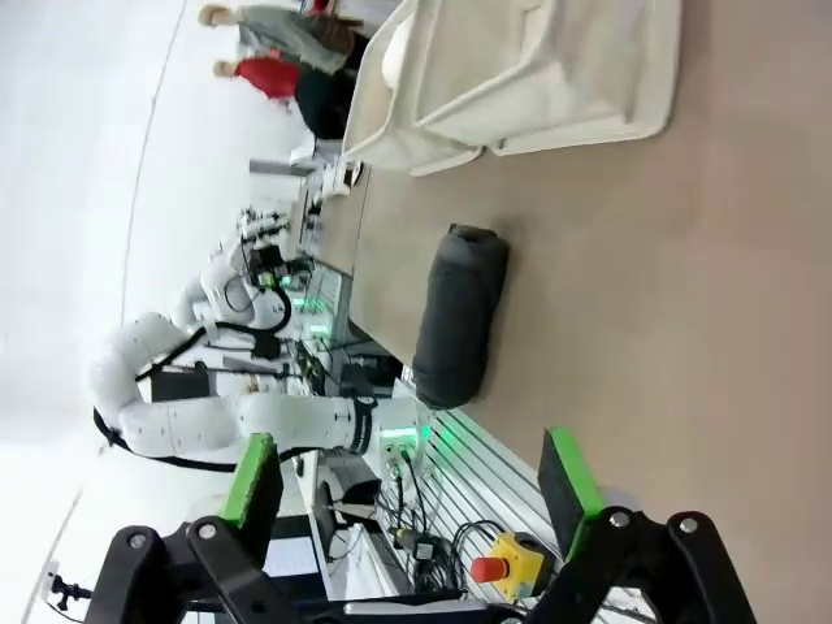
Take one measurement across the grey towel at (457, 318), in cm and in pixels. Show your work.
Actual span ≈ 20.7 cm
Endpoints: (438, 408), (477, 228)
Apparent span = √((477 − 438)² + (408 − 228)²) = 184 px
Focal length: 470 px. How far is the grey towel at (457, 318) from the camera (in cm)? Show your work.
Depth = focal length × actual span ÷ apparent span = 470 × 20.7 ÷ 184 = 52.9 cm
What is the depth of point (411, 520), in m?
1.008
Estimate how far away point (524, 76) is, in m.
0.298
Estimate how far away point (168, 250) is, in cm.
419.2
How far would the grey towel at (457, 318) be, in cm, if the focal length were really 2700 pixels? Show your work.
Depth = focal length × actual span ÷ apparent span = 2700 × 20.7 ÷ 184 = 303.8 cm
